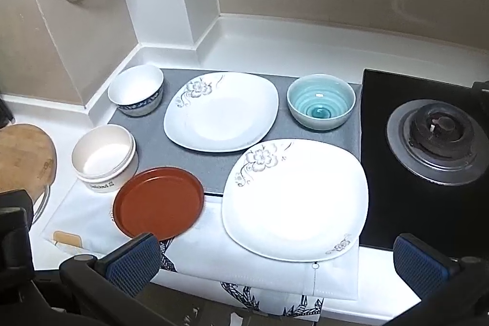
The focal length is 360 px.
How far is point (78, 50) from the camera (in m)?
0.59
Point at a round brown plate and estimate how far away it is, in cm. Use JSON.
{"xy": [162, 201], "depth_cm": 54.9}
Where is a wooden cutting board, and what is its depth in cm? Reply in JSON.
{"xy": [20, 157], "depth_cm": 62.2}
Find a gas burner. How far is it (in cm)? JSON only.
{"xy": [434, 138], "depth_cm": 57.2}
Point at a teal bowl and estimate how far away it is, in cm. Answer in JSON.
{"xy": [319, 101], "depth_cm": 67.5}
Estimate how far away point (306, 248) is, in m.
0.49
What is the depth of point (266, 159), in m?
0.59
